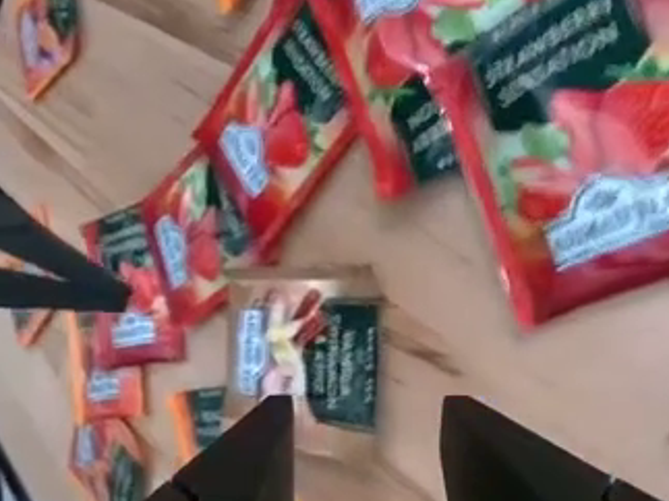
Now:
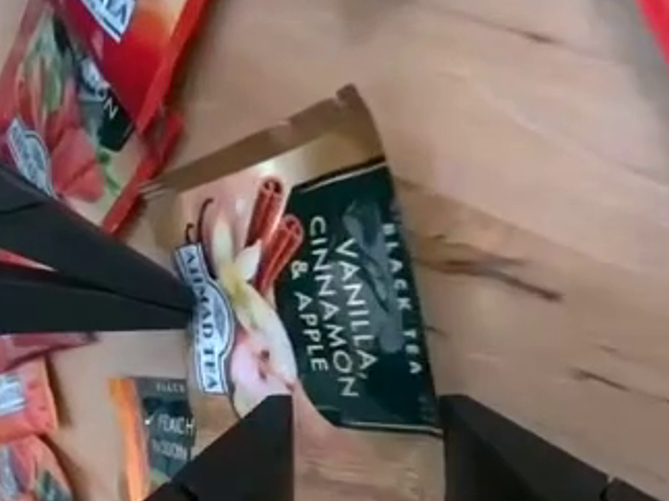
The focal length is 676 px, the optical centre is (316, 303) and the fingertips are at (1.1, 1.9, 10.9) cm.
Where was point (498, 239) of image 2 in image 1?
[436, 343]
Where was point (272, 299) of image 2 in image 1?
[300, 351]
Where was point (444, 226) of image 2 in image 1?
[412, 332]
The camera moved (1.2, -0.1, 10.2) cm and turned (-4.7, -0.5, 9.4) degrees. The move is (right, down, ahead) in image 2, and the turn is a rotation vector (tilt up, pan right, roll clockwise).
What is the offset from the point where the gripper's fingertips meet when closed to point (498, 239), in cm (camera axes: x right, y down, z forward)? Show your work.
In image 1: (436, 343)
Lens distortion: small
With the camera's turn undone = (436, 343) rotated by (4.7, 0.5, -9.4) degrees = (442, 267)
Disparity in x = 442 - 498 = -56 px
Pixels from centre = 442 - 316 = 126 px
Depth = (focal length · move right - pixels from centre · move ahead) / disparity = (676 · 1.2 - 126 · 10.2) / (-56) = (811.2 - 1285.2) / (-56) = -474 / (-56) = 8.5 cm
Right of the camera = (x - centre x) · depth / focal length = (498 - 316) · 8.5 / 676 = 2.3 cm
Down from the camera = (y - centre y) · depth / focal length = (239 - 303) · 8.5 / 676 = -0.8 cm
Offset = (right, down, depth) - fingertips = (2.3, -0.8, 8.5) - (1.1, 1.9, 10.9) = (1.2, -2.7, -2.4) cm
Between the fingers? no
